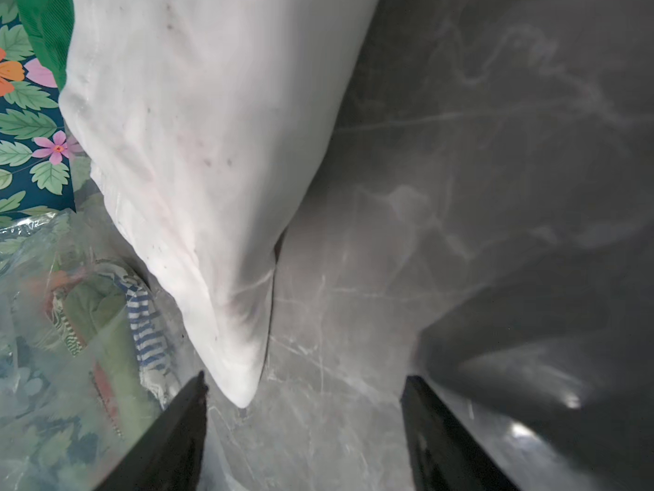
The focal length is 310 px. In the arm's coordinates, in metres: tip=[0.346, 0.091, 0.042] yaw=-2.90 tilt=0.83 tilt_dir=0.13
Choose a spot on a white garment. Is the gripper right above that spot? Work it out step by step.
White garment: pixel (218, 31)
Where the gripper would land: (358, 340)
Error right in the image ≈ -0.035 m
Error up in the image ≈ 0.094 m
Image right, in the arm's axes = (cos(yaw), sin(yaw)) = (cos(-2.90), sin(-2.90)) = (-0.971, -0.239)
Image up, in the arm's axes = (-sin(yaw), cos(yaw)) = (0.239, -0.971)
Move = error right · image right + error up · image up = -0.035 · (-0.971, -0.239) + 0.094 · (0.239, -0.971) = (0.056, -0.083) m
New position = tip + move = (0.346, 0.091) + (0.056, -0.083) = (0.402, 0.008) m
Length of the move = √(0.056² + (-0.083)²) = 0.100 m
Lined up (within 0.02 m)? 0.100 ≥ 0.02, so no
